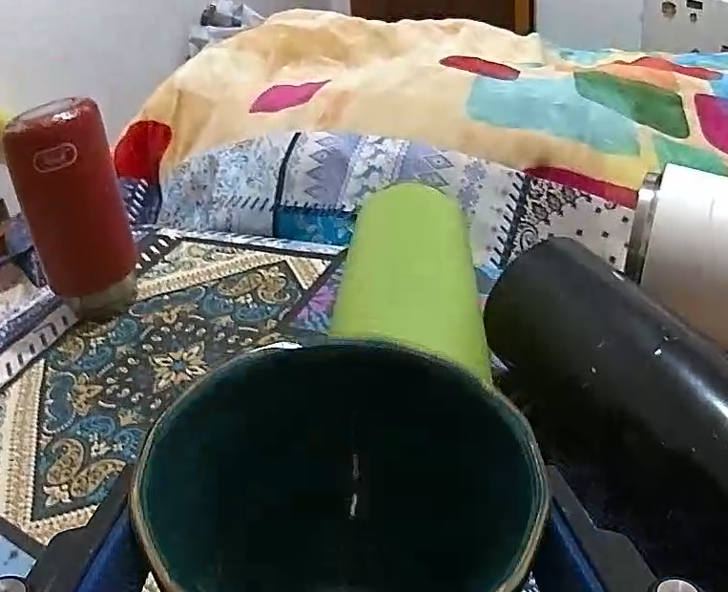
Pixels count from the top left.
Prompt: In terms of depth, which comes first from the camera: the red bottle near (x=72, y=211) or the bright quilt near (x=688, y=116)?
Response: the red bottle

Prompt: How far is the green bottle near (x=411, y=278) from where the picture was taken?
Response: 8.7 in

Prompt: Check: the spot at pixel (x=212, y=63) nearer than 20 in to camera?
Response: no

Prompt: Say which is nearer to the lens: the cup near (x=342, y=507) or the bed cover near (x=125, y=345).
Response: the cup

